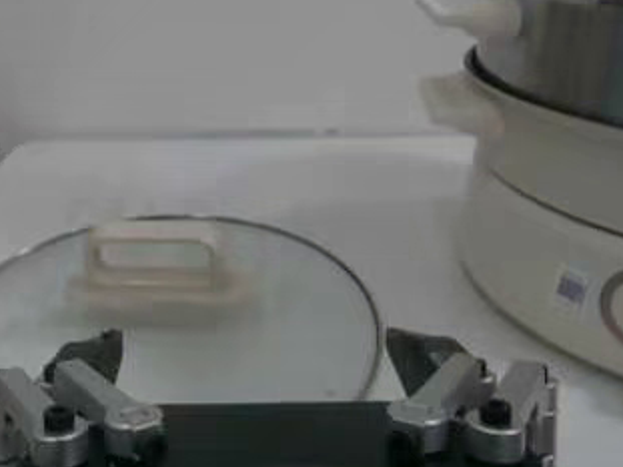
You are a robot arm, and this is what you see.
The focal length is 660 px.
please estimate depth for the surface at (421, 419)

167 millimeters

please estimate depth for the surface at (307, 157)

685 millimeters

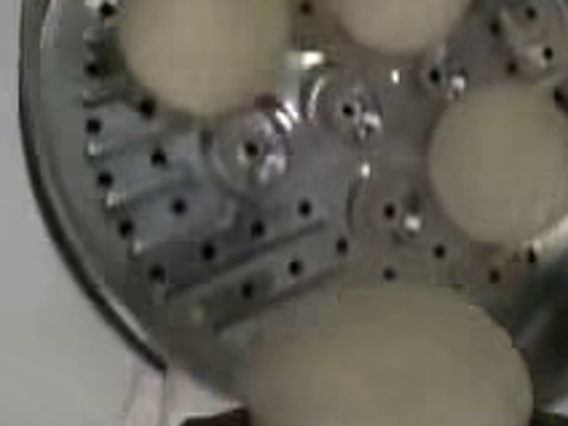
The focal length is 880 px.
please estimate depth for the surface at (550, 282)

421 millimeters

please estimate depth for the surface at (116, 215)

378 millimeters

